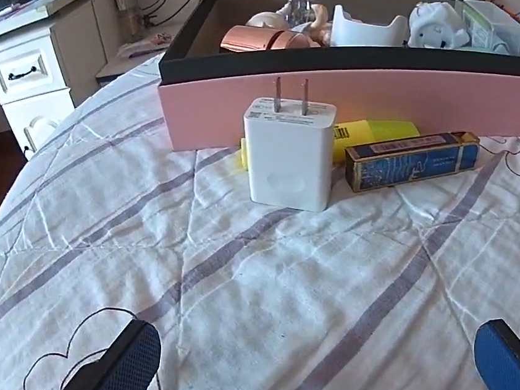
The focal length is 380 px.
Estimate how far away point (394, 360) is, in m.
0.129
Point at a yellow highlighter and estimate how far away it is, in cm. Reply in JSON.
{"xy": [378, 128], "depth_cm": 21.4}
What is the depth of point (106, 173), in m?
0.203
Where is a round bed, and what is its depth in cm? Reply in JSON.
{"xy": [322, 300], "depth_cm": 14.8}
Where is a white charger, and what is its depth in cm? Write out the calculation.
Pixel: (288, 156)
Edge pixels: (283, 207), (291, 99)
Size in the image = sqrt((291 - 283)^2 + (207 - 99)^2) = 108 px
True size: about 5.2 cm
Distance = focal length * true size / size in the image = 380 * 5.2 / 108 = 18.3 cm
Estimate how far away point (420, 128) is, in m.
0.229
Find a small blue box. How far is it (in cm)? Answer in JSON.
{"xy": [412, 162], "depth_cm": 19.7}
